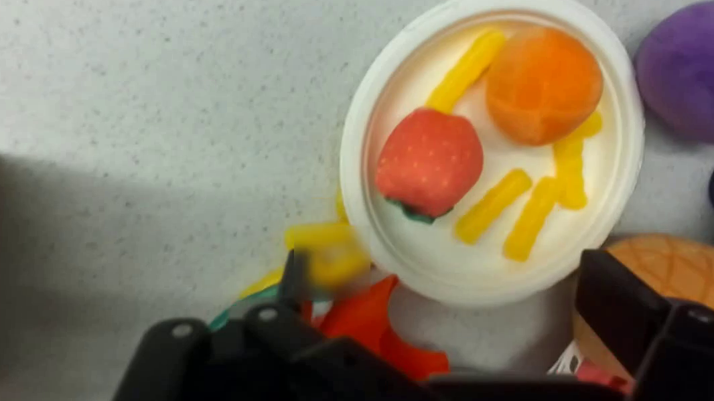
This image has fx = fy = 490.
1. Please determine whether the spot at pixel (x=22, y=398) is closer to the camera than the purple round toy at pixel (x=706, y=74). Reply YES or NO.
NO.
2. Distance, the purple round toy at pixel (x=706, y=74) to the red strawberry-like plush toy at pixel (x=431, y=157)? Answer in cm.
Roughly 13.6 centimeters.
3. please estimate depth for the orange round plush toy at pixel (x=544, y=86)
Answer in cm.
Roughly 23.1 centimeters.
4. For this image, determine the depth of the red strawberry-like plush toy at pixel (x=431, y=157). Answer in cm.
Roughly 23.0 centimeters.
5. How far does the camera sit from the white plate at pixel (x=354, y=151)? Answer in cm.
Roughly 25.5 centimeters.
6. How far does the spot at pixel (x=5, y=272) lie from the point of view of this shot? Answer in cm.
Roughly 25.6 centimeters.
